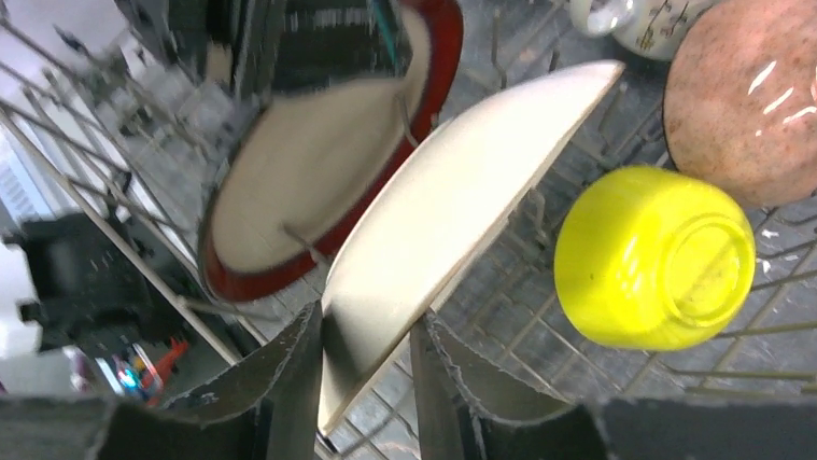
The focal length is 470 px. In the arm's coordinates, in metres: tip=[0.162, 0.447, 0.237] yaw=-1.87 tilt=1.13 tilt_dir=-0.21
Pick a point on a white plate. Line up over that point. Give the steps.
White plate: at (433, 220)
Where the gripper would land: (367, 312)
Error right in the picture ≈ 0.024 m
Error up in the picture ≈ 0.019 m
Picture right, in the arm's axes = (cos(yaw), sin(yaw)) = (cos(-1.87), sin(-1.87)) = (-0.295, -0.956)
Picture up, in the arm's axes = (-sin(yaw), cos(yaw)) = (0.956, -0.295)
Move = error right · picture right + error up · picture up = 0.024 · (-0.295, -0.956) + 0.019 · (0.956, -0.295) = (0.011, -0.029) m
Target = tip + move = (0.162, 0.447) + (0.011, -0.029) = (0.173, 0.418) m
Length of the move = √(0.011² + (-0.029)²) = 0.031 m
Lined up before moving (within 0.02 m)? 0.031 ≥ 0.02, so no
